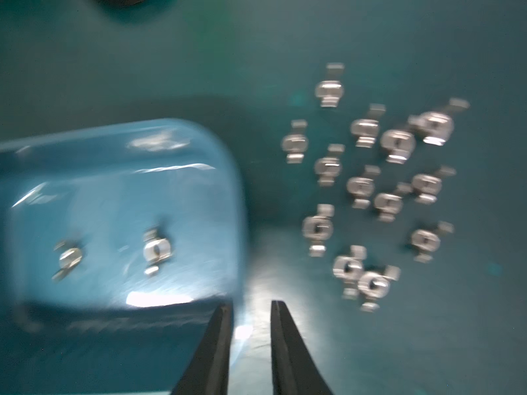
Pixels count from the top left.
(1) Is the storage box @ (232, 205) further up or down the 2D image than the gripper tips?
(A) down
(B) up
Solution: B
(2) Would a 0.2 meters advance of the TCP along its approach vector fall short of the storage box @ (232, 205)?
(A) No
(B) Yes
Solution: A
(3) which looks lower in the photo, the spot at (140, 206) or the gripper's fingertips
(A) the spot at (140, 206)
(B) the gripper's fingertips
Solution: B
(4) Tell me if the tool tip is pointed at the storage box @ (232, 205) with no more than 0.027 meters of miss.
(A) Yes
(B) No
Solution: A
